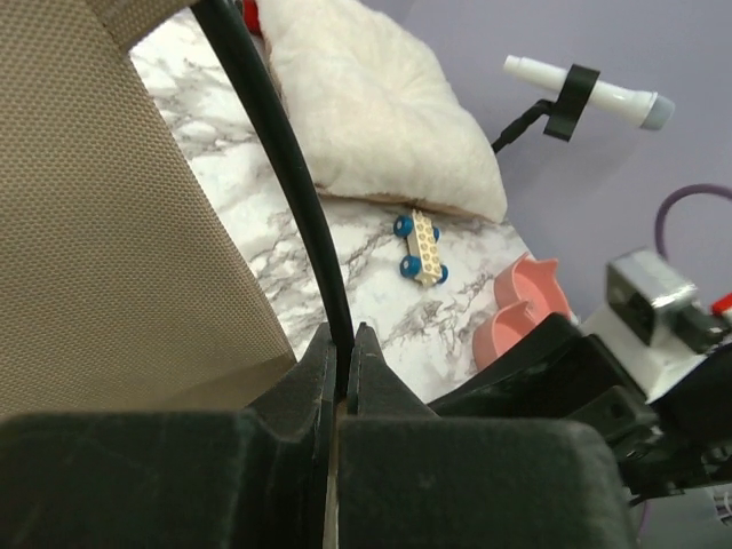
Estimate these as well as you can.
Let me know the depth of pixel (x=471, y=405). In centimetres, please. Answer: About 27.2 centimetres.
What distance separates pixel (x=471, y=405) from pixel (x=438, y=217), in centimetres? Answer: It comes to 45.8 centimetres.
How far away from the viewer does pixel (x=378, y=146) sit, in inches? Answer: About 19.8 inches from the camera.
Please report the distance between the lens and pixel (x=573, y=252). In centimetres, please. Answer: 79.7 centimetres from the camera.
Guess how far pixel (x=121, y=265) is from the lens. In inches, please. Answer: I'd say 4.1 inches.
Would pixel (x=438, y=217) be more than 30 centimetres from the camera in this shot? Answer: Yes
